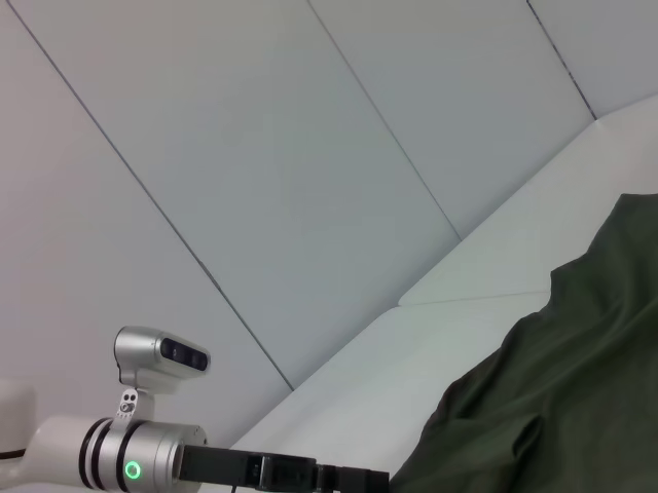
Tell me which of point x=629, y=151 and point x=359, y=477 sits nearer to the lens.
point x=359, y=477

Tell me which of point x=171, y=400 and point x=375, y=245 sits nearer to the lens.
point x=171, y=400

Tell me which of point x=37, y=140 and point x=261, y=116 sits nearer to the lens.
point x=37, y=140

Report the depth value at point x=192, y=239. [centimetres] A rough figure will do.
91 centimeters

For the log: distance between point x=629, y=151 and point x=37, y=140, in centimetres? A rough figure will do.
83 centimeters

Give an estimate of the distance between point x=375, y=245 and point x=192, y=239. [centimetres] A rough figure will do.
30 centimeters

